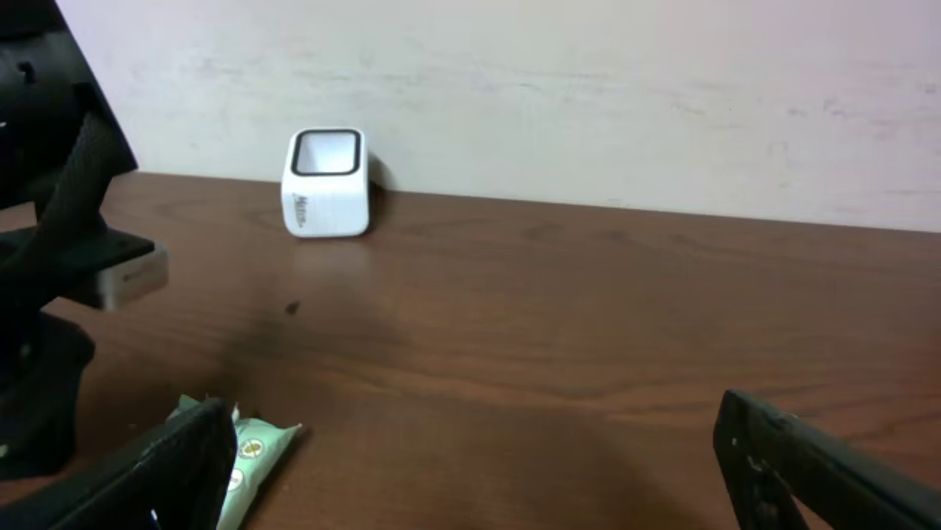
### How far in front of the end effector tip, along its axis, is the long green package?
That'd be 120 mm.

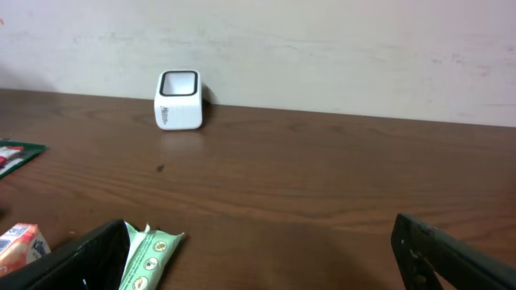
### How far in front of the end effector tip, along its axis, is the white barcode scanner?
That'd be 404 mm.

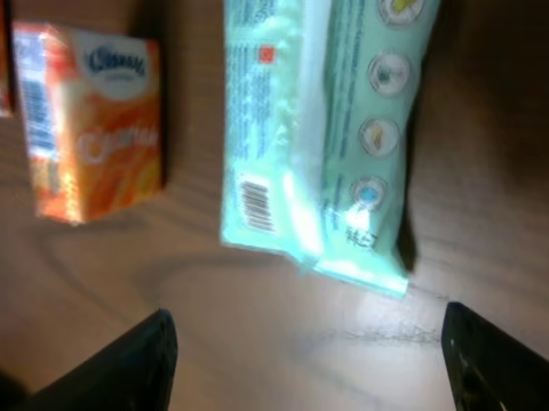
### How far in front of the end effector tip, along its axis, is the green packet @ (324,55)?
That'd be 51 mm.

